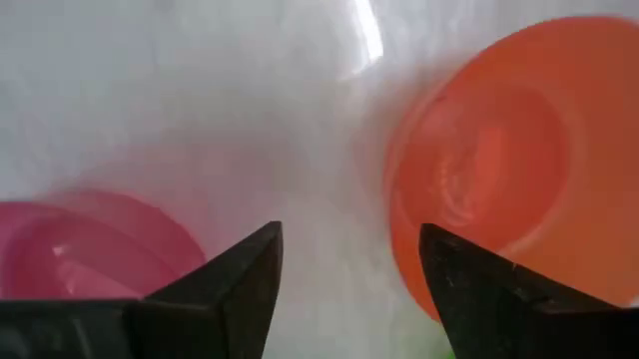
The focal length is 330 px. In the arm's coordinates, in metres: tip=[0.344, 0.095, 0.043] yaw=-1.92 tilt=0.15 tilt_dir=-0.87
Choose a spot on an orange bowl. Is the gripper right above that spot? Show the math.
Orange bowl: pixel (489, 199)
Spot straight below the gripper: (336, 194)
Gap right in the image: about 0.081 m
Gap up in the image: about -0.004 m
Image right, in the arm's axes = (cos(yaw), sin(yaw)) = (cos(-1.92), sin(-1.92)) = (-0.342, -0.940)
Image up, in the arm's axes = (-sin(yaw), cos(yaw)) = (0.940, -0.342)
Move = gap right * image right + gap up * image up = 0.081 * (-0.342, -0.940) + (-0.004) * (0.940, -0.342) = (-0.031, -0.075) m
Goal = tip + move = (0.344, 0.095) + (-0.031, -0.075) = (0.313, 0.020) m
Length of the move = sqrt((-0.031)^2 + (-0.075)^2) = 0.081 m
Lined up (within 0.02 m)? 0.081 >= 0.02, so no
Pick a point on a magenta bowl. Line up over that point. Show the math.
Magenta bowl: pixel (90, 253)
Spot straight below the gripper: (336, 194)
Gap right in the image: about -0.116 m
Gap up in the image: about -0.025 m
Image right, in the arm's axes = (cos(yaw), sin(yaw)) = (cos(-1.92), sin(-1.92)) = (-0.342, -0.940)
Image up, in the arm's axes = (-sin(yaw), cos(yaw)) = (0.940, -0.342)
Move = gap right * image right + gap up * image up = -0.116 * (-0.342, -0.940) + (-0.025) * (0.940, -0.342) = (0.016, 0.118) m
Goal = tip + move = (0.344, 0.095) + (0.016, 0.118) = (0.360, 0.213) m
Length of the move = sqrt(0.016^2 + 0.118^2) = 0.119 m
Already lined up (within 0.02 m)? 0.119 >= 0.02, so no
